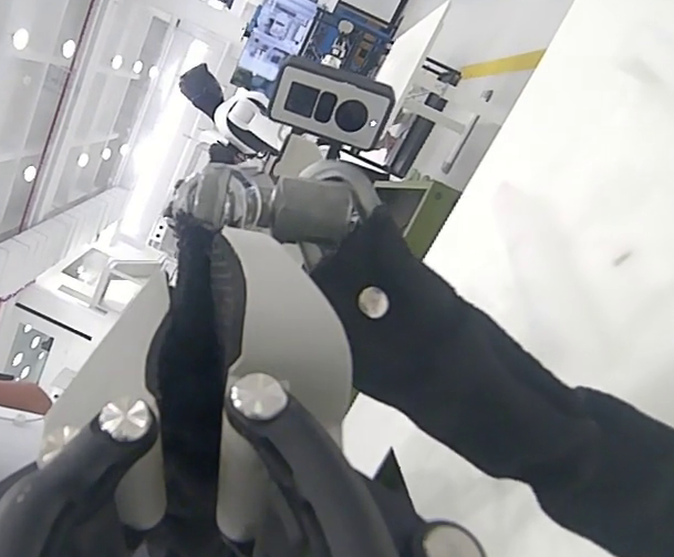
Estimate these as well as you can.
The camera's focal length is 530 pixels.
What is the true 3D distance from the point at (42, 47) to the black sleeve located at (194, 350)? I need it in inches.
It comes to 210.4 in.
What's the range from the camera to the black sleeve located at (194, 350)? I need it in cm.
Approximately 11.0 cm.
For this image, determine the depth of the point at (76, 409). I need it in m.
Depth: 0.082 m.
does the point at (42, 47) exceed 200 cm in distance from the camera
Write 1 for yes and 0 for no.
1
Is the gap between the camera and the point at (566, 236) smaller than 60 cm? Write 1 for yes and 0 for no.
1
